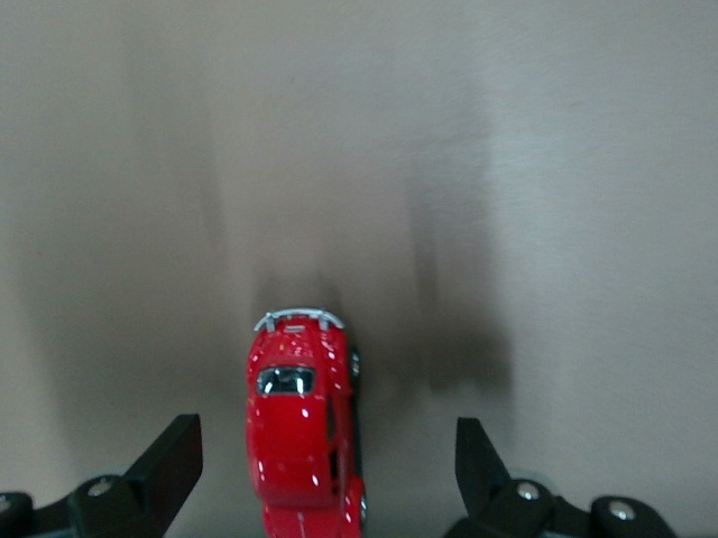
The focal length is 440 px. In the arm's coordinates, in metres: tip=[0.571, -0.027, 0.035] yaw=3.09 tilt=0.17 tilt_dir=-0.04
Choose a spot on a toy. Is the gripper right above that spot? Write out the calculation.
Toy: at (297, 430)
Spot straight below the gripper: (333, 428)
Offset right in the image ≈ -0.011 m
Offset up in the image ≈ 0.003 m
Image right, in the arm's axes = (cos(yaw), sin(yaw)) = (cos(3.09), sin(3.09)) = (-0.999, 0.052)
Image up, in the arm's axes = (-sin(yaw), cos(yaw)) = (-0.052, -0.999)
Move = offset right × image right + offset up × image up = -0.011 × (-0.999, 0.052) + 0.003 × (-0.052, -0.999) = (0.011, -0.004) m
New position = tip + move = (0.571, -0.027) + (0.011, -0.004) = (0.582, -0.031) m
Length of the move = √(0.011² + (-0.004)²) = 0.012 m
Lined up (within 0.02 m)? 0.012 < 0.02, so yes
